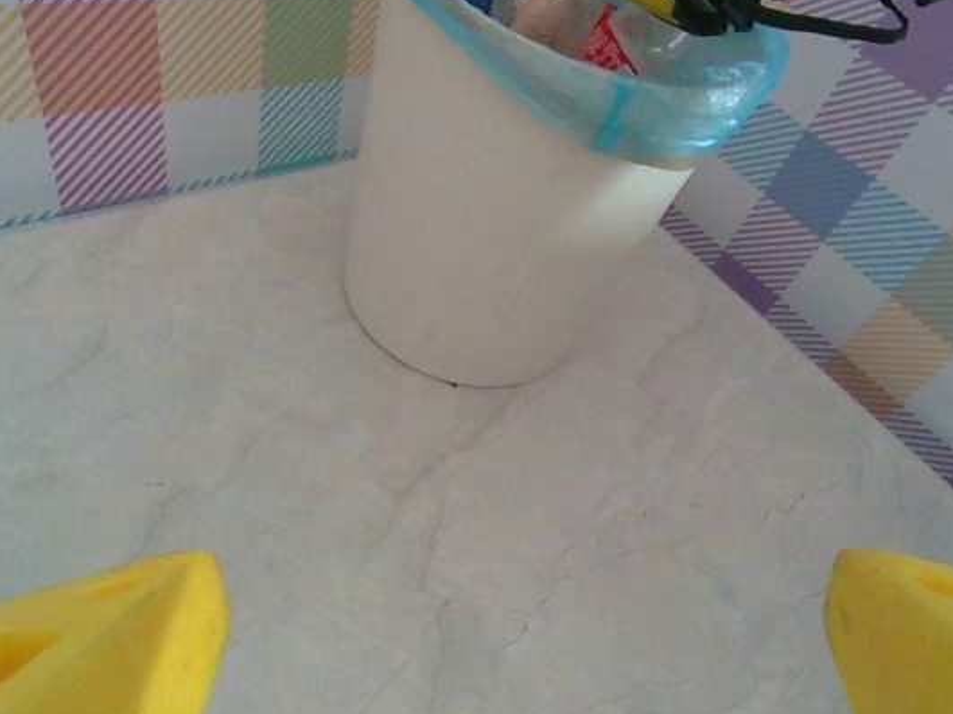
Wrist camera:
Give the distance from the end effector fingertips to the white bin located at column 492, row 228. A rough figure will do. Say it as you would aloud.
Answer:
Three hundred sixty-eight millimetres
